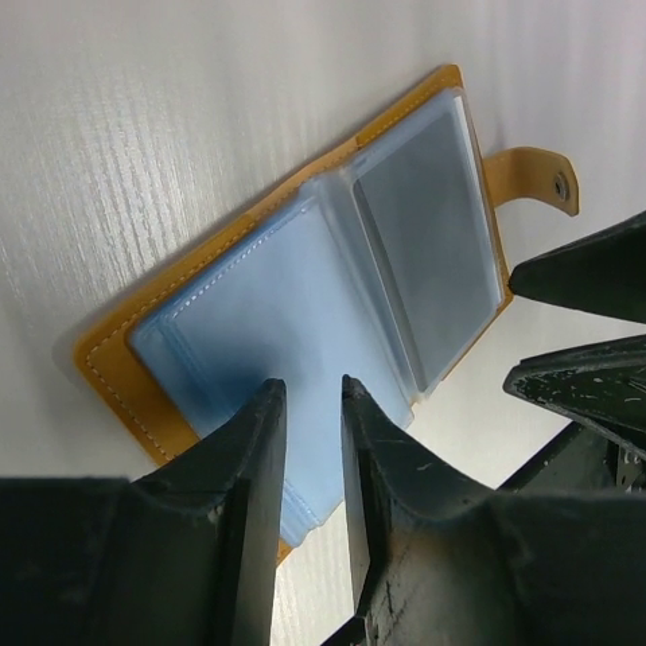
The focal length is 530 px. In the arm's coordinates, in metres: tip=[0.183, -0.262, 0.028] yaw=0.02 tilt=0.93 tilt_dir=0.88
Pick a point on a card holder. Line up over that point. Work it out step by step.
Card holder: pixel (365, 269)
Spot straight below the gripper: (275, 377)
Offset right in the picture ≈ 0.028 m
Offset up in the picture ≈ 0.032 m
Picture right, in the arm's axes = (cos(yaw), sin(yaw)) = (cos(0.02), sin(0.02)) = (1.000, 0.020)
Picture up, in the arm's axes = (-sin(yaw), cos(yaw)) = (-0.020, 1.000)
Move = offset right × picture right + offset up × picture up = 0.028 × (1.000, 0.020) + 0.032 × (-0.020, 1.000) = (0.027, 0.033) m
Goal = tip + move = (0.183, -0.262) + (0.027, 0.033) = (0.210, -0.229) m
Distance to move = √(0.027² + 0.033²) = 0.043 m
Lined up already (within 0.02 m)? 0.043 ≥ 0.02, so no
